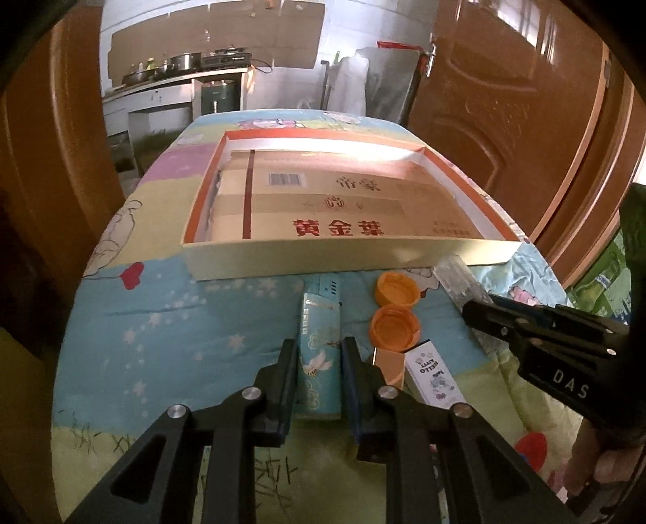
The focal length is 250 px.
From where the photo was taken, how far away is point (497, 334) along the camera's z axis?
0.391 feet

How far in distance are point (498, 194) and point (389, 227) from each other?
606 mm

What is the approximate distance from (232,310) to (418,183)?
0.268 metres

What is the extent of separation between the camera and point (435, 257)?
18.0cm

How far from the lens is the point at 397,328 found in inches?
5.57

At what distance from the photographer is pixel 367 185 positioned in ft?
0.820

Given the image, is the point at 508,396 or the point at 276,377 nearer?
the point at 276,377

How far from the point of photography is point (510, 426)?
0.108 meters

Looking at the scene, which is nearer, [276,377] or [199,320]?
[276,377]

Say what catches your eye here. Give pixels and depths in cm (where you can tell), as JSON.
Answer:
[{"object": "light blue lighter", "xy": [319, 363], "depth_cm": 11.0}, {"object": "cartoon-print quilt", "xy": [162, 315], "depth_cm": 12.9}, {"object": "kitchen counter", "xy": [178, 81]}, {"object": "white Hello Kitty lighter", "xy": [434, 375], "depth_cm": 12.1}, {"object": "shallow orange-rimmed tray", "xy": [343, 258], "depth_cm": 16.2}]

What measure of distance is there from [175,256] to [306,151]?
0.227 meters

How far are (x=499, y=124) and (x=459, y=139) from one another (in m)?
0.202

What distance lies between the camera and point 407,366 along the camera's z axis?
0.410ft

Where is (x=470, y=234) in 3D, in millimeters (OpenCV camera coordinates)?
(165, -52, 234)

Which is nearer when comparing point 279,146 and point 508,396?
point 508,396

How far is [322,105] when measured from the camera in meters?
1.647

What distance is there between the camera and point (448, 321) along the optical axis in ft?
0.515

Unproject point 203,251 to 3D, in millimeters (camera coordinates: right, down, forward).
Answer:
(-68, -17, 132)
